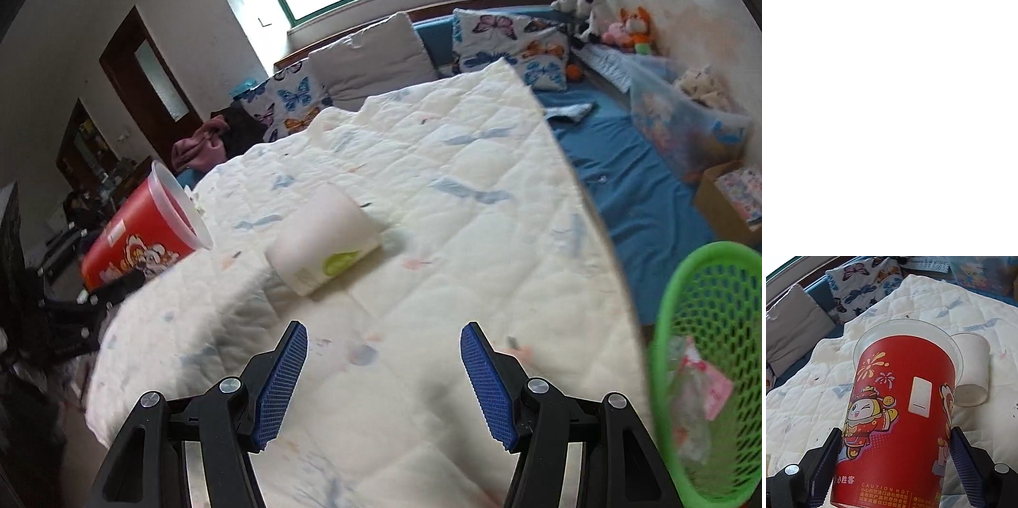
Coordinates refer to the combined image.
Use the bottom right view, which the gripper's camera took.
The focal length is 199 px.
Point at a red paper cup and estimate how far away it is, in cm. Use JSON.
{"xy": [899, 428], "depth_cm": 9.2}
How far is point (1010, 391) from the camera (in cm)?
24.5
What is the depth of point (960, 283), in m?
1.112
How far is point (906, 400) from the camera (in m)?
0.100
